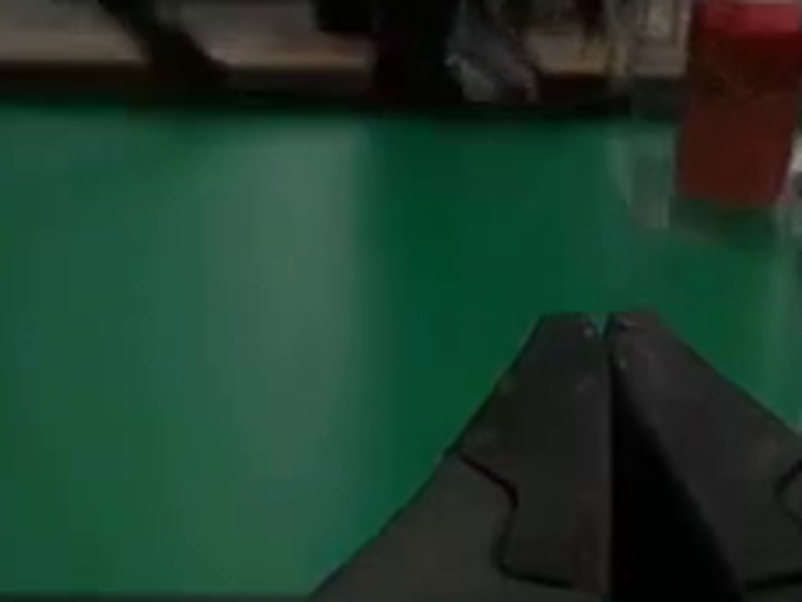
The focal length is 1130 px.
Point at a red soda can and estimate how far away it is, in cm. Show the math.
Location: (754, 19)
Edge pixels: (687, 78), (799, 93)
Size in pixels = √((799 − 687)² + (93 − 78)²) = 113 px
Physical size ≈ 6.0 cm
Distance from the camera = focal length × physical size / size in pixels = 1130 × 6.0 / 113 = 60.0 cm
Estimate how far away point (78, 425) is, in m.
0.42
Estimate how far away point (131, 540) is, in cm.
36.7
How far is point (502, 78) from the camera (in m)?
0.78
